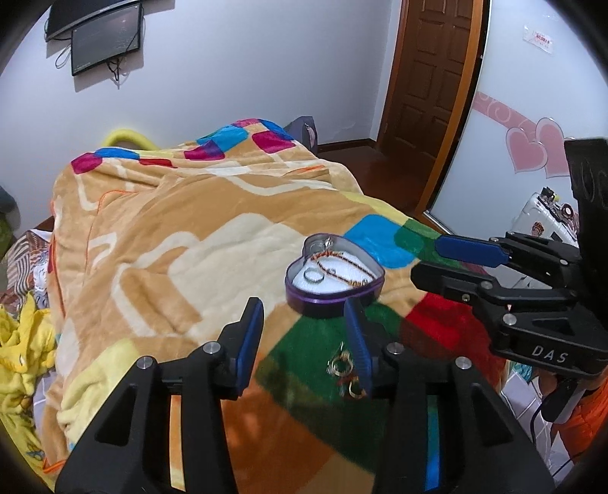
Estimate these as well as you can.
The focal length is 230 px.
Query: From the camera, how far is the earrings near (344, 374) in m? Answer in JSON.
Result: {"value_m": 0.180}
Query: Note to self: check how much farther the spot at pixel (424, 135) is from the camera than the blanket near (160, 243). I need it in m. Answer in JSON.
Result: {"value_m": 1.303}
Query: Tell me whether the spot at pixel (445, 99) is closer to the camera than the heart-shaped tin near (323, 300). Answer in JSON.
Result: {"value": false}
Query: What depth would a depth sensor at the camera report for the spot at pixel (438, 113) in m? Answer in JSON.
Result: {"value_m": 1.367}
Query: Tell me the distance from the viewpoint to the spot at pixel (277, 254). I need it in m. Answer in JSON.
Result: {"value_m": 0.290}
